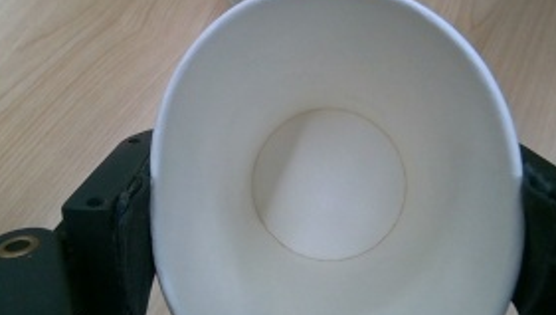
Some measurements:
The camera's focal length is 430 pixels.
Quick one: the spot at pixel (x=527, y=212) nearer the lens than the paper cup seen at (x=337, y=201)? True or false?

true

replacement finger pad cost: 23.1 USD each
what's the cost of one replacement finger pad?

One replacement finger pad costs 23.1 USD.

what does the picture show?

It shows an empty white cup between two black gripper fingers, over a light wood-grain surface.

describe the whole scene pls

A white paper cup fills most of the view, seen from above with its open top facing the camera and nothing inside. Black gripper fingers sit on its left and right sides. Behind it is a light wood-grain surface.

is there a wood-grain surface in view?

Yes, there's a light wood-grain surface in the background.

